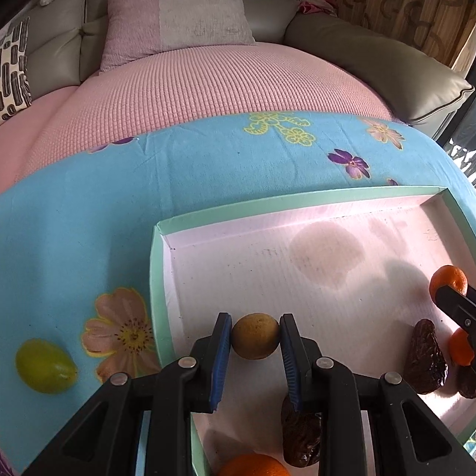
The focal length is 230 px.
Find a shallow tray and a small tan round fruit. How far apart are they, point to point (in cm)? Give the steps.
Shallow tray: at (154, 280), depth ≈ 11.1 cm
Small tan round fruit: at (255, 340), depth ≈ 10.8 cm
Offset across the image ≈ 6.0 cm
Depth offset = 11.1 − 10.8 = 0.3 cm
Straight-line distance = √(offset across the image² + depth offset²) = √(6.0² + 0.3²) = 6.0 cm
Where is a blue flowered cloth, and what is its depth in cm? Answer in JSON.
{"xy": [63, 221], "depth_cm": 15.0}
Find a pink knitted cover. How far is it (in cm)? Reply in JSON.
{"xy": [193, 84], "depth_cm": 26.1}
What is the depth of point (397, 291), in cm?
15.2
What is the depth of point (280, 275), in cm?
14.8
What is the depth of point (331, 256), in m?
0.158
